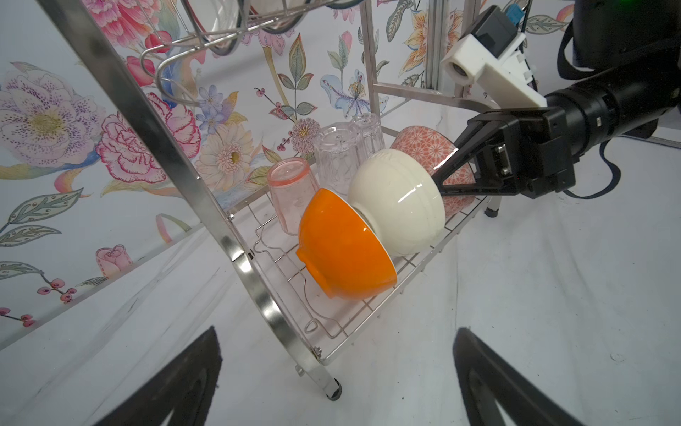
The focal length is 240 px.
Does sliding the translucent pink tumbler seen at (292,181) across to the orange bowl seen at (341,252) bring it closer to the camera or take it farther from the camera?
Closer

Fingers open to 20 cm. Is the orange bowl seen at (341,252) narrow enough for them? Return a boolean.
True

Which way, up or down in the image, would the translucent pink tumbler seen at (292,181) have to slide to end up at the orange bowl seen at (341,252)?
Down

